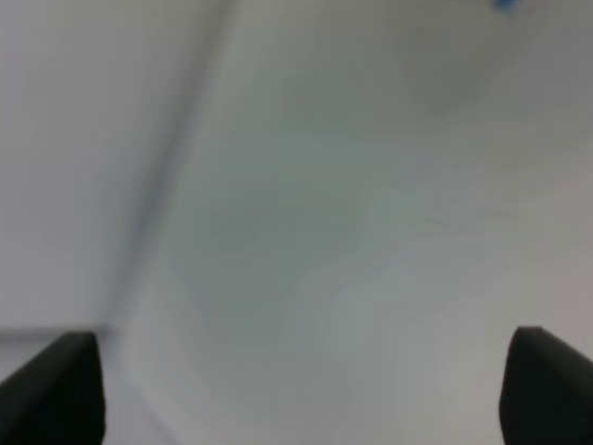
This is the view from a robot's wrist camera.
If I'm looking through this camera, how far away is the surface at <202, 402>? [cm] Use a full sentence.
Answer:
Along the camera's viewing axis, the surface at <202, 402> is 63.5cm out.
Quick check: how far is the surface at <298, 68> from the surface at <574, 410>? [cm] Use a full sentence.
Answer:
The direct distance between the surface at <298, 68> and the surface at <574, 410> works out to 48.3cm.
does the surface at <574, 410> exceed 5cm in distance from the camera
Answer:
yep
